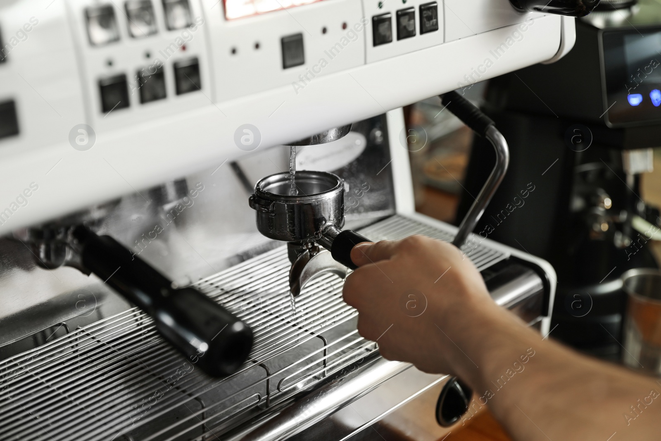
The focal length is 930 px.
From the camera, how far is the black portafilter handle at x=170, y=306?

Its depth is about 0.539 meters.

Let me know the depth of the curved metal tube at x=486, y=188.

0.801 meters.

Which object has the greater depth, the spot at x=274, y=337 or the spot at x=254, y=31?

The spot at x=274, y=337 is deeper.

